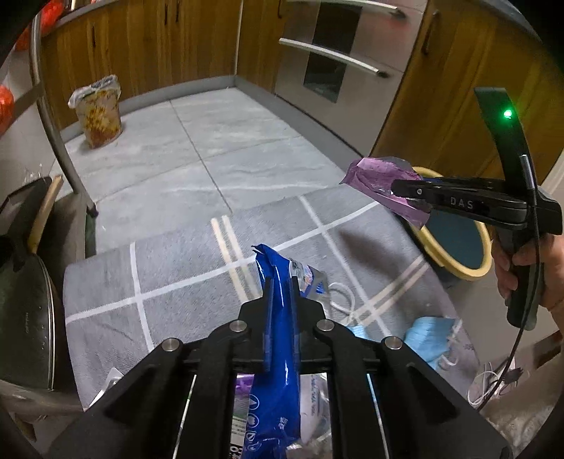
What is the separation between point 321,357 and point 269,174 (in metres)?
0.669

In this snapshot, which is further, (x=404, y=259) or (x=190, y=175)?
(x=190, y=175)

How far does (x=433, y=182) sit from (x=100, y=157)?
3.586 feet

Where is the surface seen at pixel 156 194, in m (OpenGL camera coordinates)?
(-0.378, 0.113, -0.582)

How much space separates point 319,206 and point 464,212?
0.703 ft

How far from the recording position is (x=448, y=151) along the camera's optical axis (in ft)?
1.268

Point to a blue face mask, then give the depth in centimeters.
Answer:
(428,335), 16.8 centimeters

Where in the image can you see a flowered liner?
(98, 113)

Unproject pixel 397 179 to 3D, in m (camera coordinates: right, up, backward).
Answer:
(0.119, 0.052, -0.192)

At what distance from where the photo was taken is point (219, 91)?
44.32 inches

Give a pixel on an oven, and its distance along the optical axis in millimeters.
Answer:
(338, 53), 508 millimeters

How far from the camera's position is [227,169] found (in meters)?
0.683

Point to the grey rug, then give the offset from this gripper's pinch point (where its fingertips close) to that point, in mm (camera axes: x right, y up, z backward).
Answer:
(169, 268), offset (-127, -8, -94)

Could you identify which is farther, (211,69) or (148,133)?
(211,69)

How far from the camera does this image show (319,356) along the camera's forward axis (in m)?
0.067

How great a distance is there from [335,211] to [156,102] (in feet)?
4.211

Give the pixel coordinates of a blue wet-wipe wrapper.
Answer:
(276, 338)

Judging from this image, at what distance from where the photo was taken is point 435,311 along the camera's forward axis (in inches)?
9.05

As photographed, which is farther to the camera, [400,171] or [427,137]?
[427,137]

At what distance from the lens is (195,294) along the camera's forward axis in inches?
8.42

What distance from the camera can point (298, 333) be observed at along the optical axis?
8.0cm

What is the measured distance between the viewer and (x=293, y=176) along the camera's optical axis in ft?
2.302
